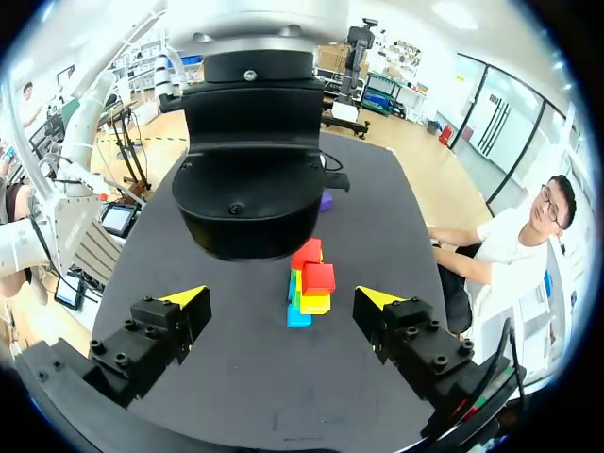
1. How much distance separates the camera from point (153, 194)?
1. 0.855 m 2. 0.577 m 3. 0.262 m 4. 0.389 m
4. 0.389 m
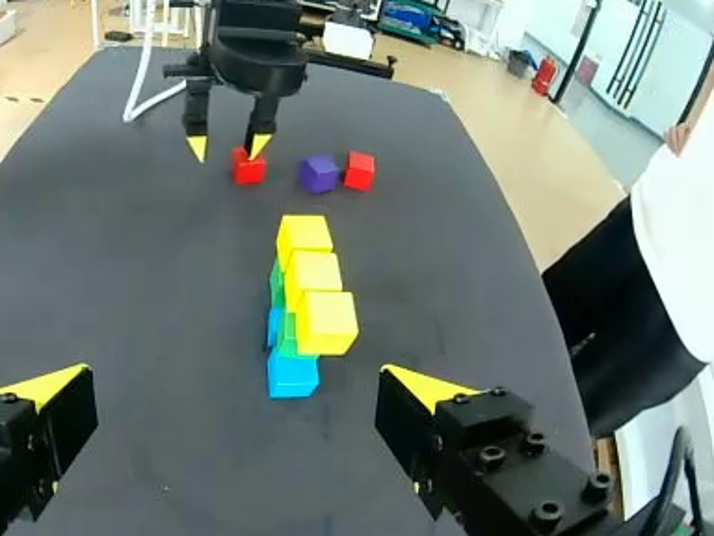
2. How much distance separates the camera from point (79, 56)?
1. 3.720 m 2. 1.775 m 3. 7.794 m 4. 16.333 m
2. 1.775 m
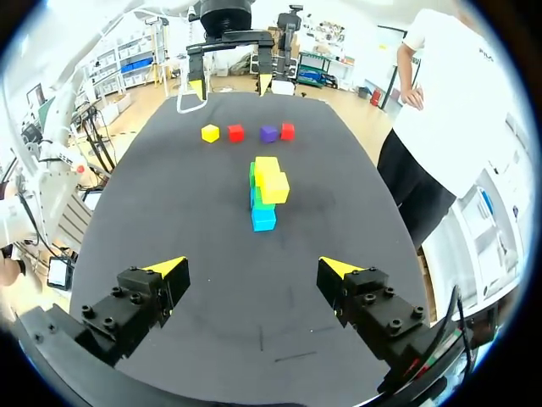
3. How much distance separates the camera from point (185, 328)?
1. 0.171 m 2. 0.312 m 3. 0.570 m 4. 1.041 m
1. 0.171 m
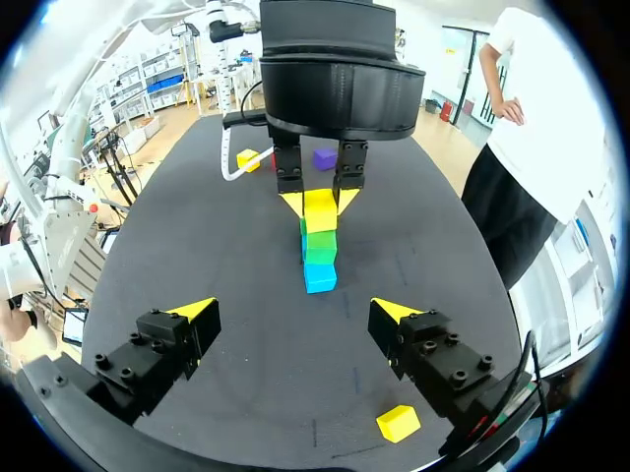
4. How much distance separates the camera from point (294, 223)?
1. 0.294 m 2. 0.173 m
1. 0.294 m
